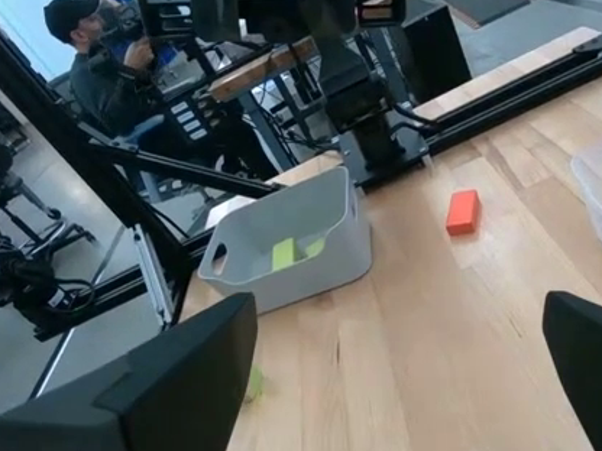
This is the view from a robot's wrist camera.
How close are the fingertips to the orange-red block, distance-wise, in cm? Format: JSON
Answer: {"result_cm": 44.7}
